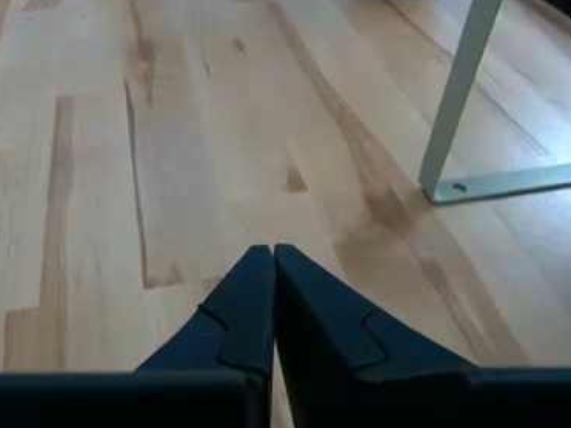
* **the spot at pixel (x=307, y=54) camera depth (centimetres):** 35.3
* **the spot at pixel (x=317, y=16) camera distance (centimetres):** 39.5
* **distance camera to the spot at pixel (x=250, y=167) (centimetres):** 27.0
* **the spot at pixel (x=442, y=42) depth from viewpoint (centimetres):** 38.0
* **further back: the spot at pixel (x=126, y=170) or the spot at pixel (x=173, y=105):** spot at pixel (x=173, y=105)
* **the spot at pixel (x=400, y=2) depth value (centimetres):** 42.1
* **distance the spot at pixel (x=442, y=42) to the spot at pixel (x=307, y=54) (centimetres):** 10.6
